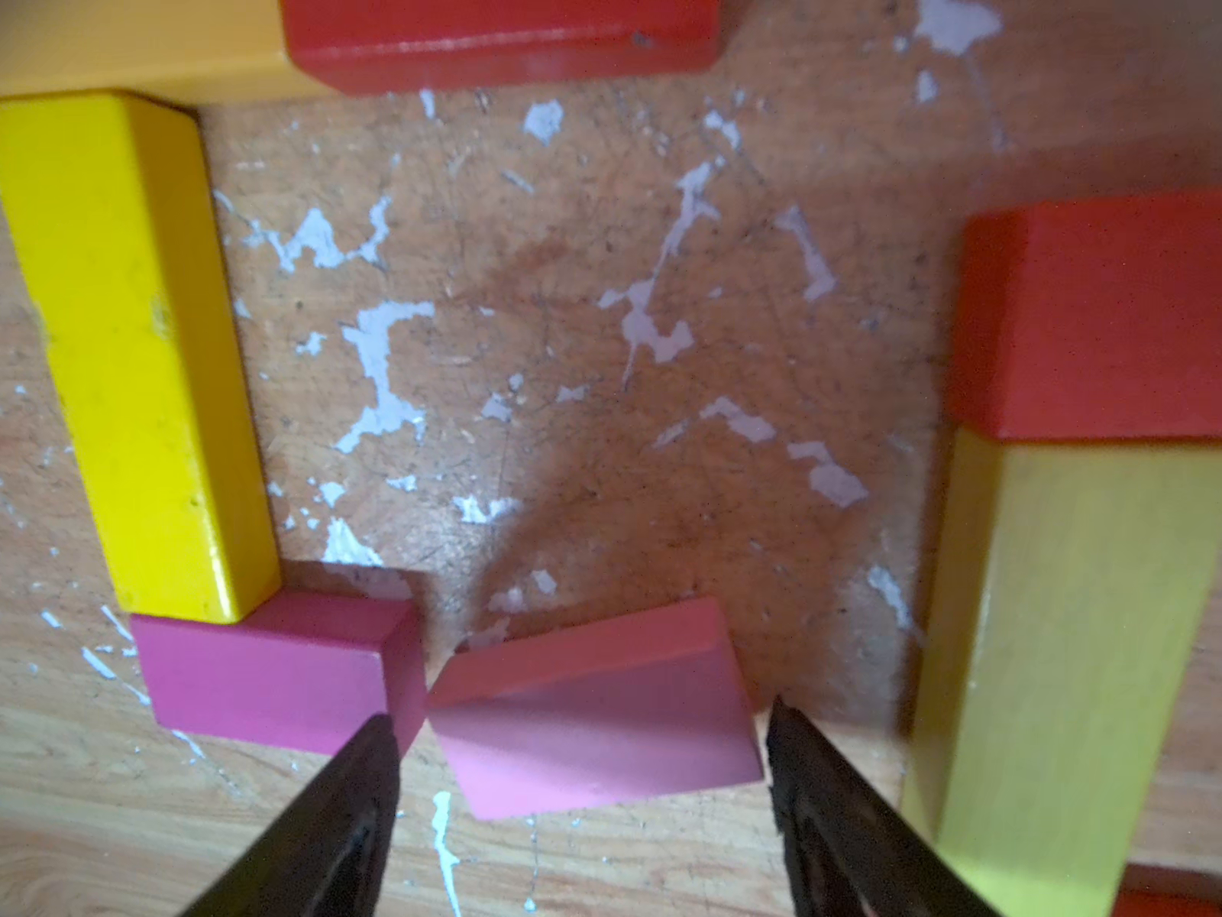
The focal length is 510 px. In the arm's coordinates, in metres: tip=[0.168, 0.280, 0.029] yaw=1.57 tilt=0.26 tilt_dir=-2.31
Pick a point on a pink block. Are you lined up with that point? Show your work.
Pink block: pixel (597, 714)
Going straight down, the gripper lands at: (590, 735)
Offset right in the image: about 0.001 m
Offset up in the image: about 0.004 m
Image right, in the arm's axes = (cos(yaw), sin(yaw)) = (cos(1.57), sin(1.57)) = (0.001, 1.000)
Image up, in the arm's axes = (-sin(yaw), cos(yaw)) = (-1.000, 0.001)
Move = offset right * image right + offset up * image up = 0.001 * (0.001, 1.000) + 0.004 * (-1.000, 0.001) = (-0.004, 0.001) m
Goal = tip + move = (0.168, 0.280) + (-0.004, 0.001) = (0.164, 0.281) m
Length of the move = sqrt((-0.004)^2 + 0.001^2) = 0.004 m
Lined up (within 0.02 m)? 0.004 < 0.02, so yes
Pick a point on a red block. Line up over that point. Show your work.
Red block: pixel (1142, 322)
Going straight down, the gripper lands at: (590, 735)
Offset right in the image: about 0.069 m
Offset up in the image: about 0.072 m
Image right, in the arm's axes = (cos(yaw), sin(yaw)) = (cos(1.57), sin(1.57)) = (0.001, 1.000)
Image up, in the arm's axes = (-sin(yaw), cos(yaw)) = (-1.000, 0.001)
Move = offset right * image right + offset up * image up = 0.069 * (0.001, 1.000) + 0.072 * (-1.000, 0.001) = (-0.072, 0.069) m
Goal = tip + move = (0.168, 0.280) + (-0.072, 0.069) = (0.096, 0.349) m
Length of the move = sqrt((-0.072)^2 + 0.069^2) = 0.100 m
Lined up before the move (within 0.02 m)? 0.100 >= 0.02, so no
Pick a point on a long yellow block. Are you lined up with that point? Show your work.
Long yellow block: pixel (98, 160)
Going straight down, the gripper lands at: (590, 735)
Offset right in the image: about -0.084 m
Offset up in the image: about 0.093 m
Image right, in the arm's axes = (cos(yaw), sin(yaw)) = (cos(1.57), sin(1.57)) = (0.001, 1.000)
Image up, in the arm's axes = (-sin(yaw), cos(yaw)) = (-1.000, 0.001)
Move = offset right * image right + offset up * image up = -0.084 * (0.001, 1.000) + 0.093 * (-1.000, 0.001) = (-0.093, -0.084) m
Goal = tip + move = (0.168, 0.280) + (-0.093, -0.084) = (0.075, 0.196) m
Length of the move = sqrt((-0.093)^2 + (-0.084)^2) = 0.125 m
Lined up (within 0.02 m)? 0.125 >= 0.02, so no
